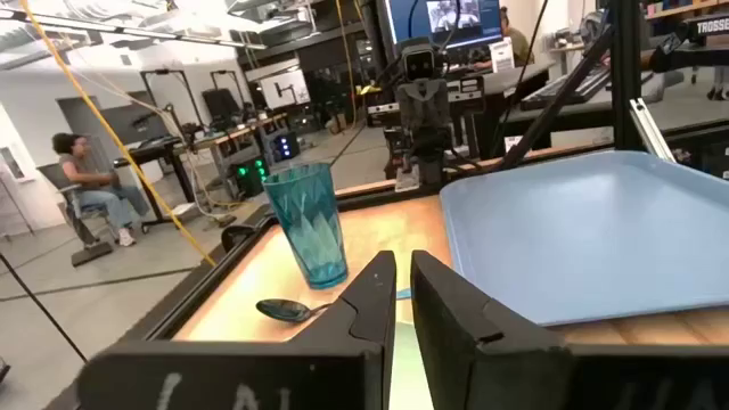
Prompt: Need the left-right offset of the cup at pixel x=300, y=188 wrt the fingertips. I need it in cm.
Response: Left: 9.3 centimeters.

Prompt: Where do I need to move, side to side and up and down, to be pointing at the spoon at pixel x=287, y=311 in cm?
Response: Left: 10.6 centimeters, down: 20.7 centimeters.

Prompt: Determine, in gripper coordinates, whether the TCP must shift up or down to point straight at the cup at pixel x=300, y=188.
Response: Down.

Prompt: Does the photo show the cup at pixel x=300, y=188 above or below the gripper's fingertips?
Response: Above.

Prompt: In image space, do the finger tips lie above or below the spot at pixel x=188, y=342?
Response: Above.

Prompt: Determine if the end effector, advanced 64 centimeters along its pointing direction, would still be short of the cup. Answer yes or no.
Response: No.

